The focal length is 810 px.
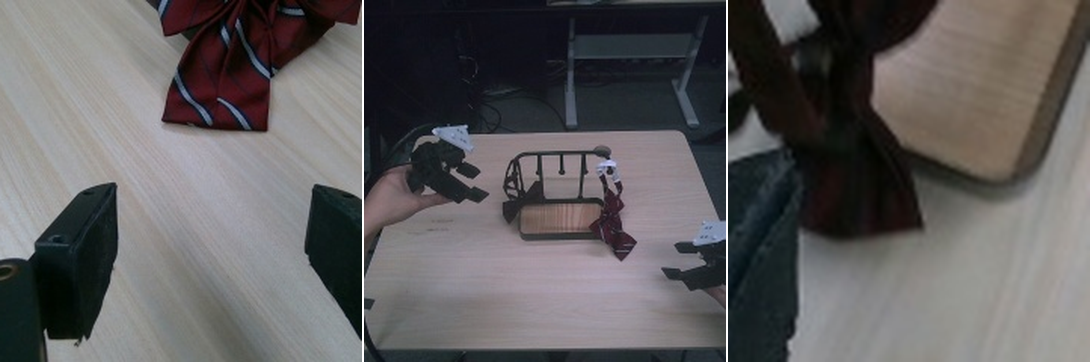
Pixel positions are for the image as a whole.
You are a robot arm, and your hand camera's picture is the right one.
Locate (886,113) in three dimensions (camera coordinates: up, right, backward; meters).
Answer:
(0.026, -0.008, -0.318)

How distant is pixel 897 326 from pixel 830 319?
0.084ft

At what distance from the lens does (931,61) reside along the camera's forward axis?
1.057 ft

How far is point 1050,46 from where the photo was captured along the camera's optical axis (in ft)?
1.053

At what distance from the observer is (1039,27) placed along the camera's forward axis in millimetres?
323

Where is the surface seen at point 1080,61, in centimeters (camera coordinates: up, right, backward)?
(4.8, 6.9, -32.0)

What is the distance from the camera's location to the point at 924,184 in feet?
1.046

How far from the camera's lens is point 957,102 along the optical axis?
31.8 centimetres

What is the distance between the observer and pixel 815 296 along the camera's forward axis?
1.024 ft

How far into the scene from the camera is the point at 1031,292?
30.5cm

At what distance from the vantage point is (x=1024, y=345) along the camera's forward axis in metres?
0.300

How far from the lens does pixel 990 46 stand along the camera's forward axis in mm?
322

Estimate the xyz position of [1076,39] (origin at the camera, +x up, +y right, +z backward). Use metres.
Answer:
(0.056, 0.067, -0.318)
